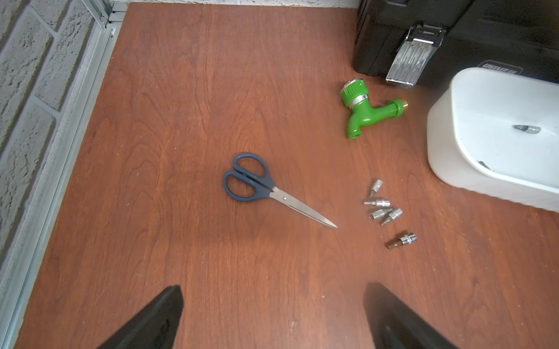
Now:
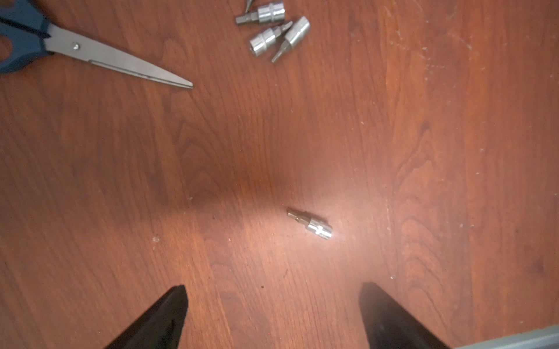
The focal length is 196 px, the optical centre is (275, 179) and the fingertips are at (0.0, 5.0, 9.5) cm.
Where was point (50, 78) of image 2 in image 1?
[262, 209]
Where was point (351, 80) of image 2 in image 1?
[424, 243]
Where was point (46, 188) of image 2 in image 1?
[235, 267]
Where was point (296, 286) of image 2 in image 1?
out of view
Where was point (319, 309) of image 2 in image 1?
out of view
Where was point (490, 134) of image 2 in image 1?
[521, 295]
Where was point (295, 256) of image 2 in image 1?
out of view
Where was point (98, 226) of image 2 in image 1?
[258, 303]
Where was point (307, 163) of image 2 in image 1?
[401, 289]
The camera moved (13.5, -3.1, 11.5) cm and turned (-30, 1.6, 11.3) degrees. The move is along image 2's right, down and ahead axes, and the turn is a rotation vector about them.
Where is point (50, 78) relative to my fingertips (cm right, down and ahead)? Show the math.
Same point in image 1: (262, 209)
Lens distortion: small
With the camera's turn undone = (262, 209) rotated by (30, -1.6, -11.3) degrees = (251, 106)
Shift in x = 251 − 50 = 201 px
Pixels from centre = 251 − 275 = -24 px
Depth = (focal length × move right − pixels from centre × move ahead) ÷ shift = (196 × 13.5 − (-24) × 11.5) ÷ 201 = (2646 − (-276)) ÷ 201 = 2922 ÷ 201 = 14.5 cm
Right of the camera ≈ -16.7 cm
Down from the camera ≈ -7.1 cm
Offset = (right, down, depth) − fingertips = (-16.7, -7.1, 14.5) − (0.0, 5.0, 9.5) = (-16.7, -12.1, 5.0) cm
Would the fingertips close on that exact spot? no
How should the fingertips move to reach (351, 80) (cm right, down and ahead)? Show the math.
Same point in image 1: (424, 243)
Lens distortion: small
With the camera's turn undone = (424, 243) rotated by (30, -1.6, -11.3) degrees = (416, 108)
Shift in x = 416 − 351 = 65 px
Pixels from centre = 416 − 275 = 141 px
Depth = (focal length × move right − pixels from centre × move ahead) ÷ shift = (196 × 13.5 − 141 × 11.5) ÷ 65 = (2646 − 1621.5) ÷ 65 = 1024.5 ÷ 65 = 15.8 cm
Right of the camera ≈ 6.1 cm
Down from the camera ≈ -7.4 cm
Offset = (right, down, depth) − fingertips = (6.1, -7.4, 15.8) − (0.0, 5.0, 9.5) = (6.1, -12.4, 6.3) cm
Would the fingertips close on that exact spot? no
